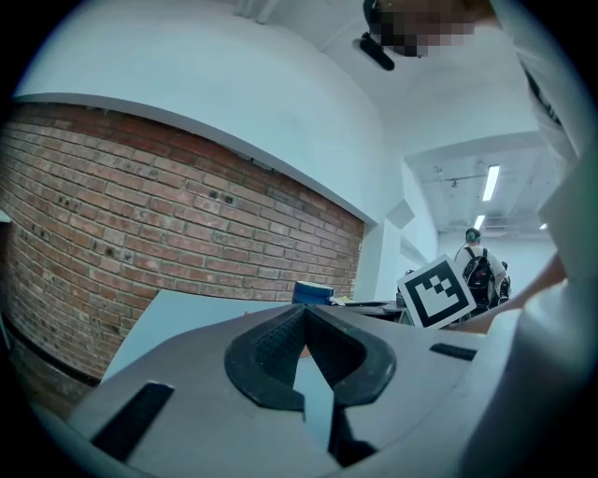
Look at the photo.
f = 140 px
So how far away from us is pixel x=215, y=125 in this picture (millimeters)? Its depth is about 414 millimeters.
Compute the depth of the blue cup near x=313, y=292 in camera coordinates. Answer in millimeters. 218 millimeters, roughly.
So how far is pixel x=320, y=330 from the blue cup near x=313, y=292 (millimeters)? Approximately 133 millimeters.
